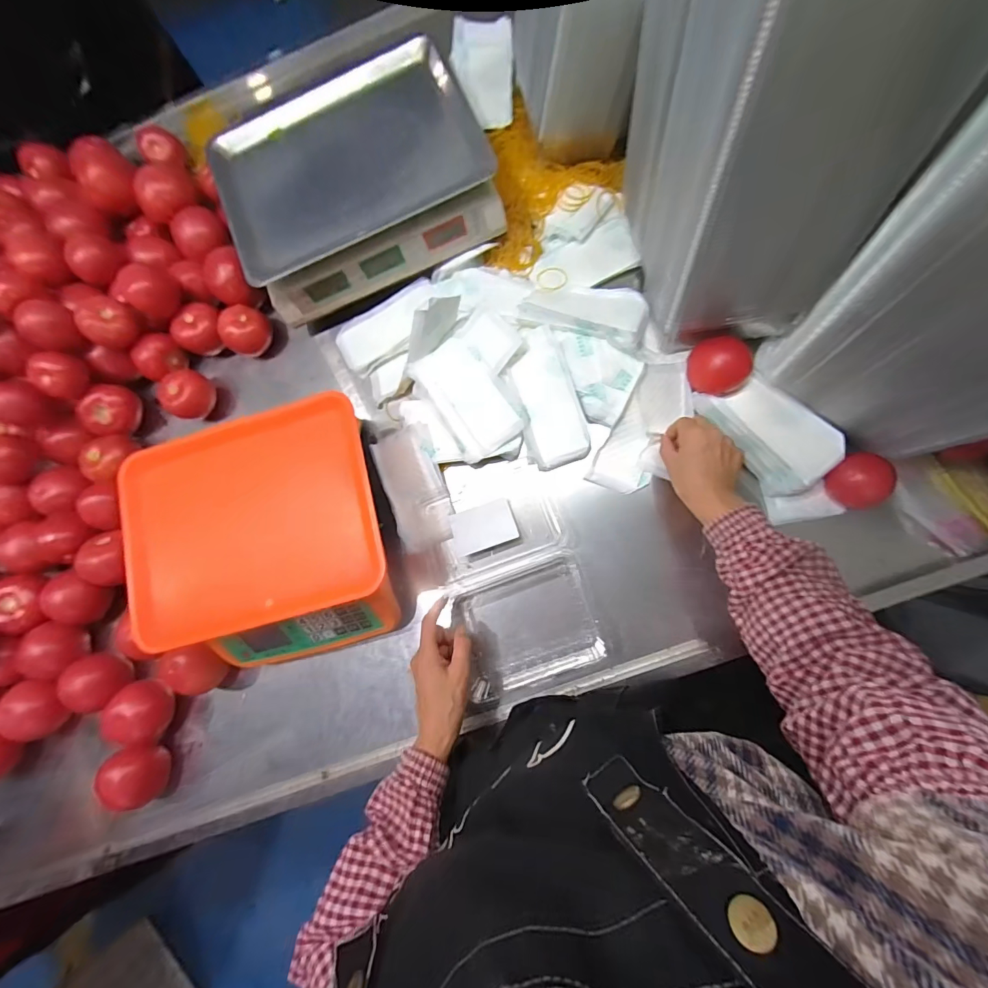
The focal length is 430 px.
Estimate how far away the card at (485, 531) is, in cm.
55.1
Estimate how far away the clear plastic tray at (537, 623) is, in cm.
52.7
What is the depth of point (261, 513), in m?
0.469
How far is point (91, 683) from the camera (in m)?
0.535
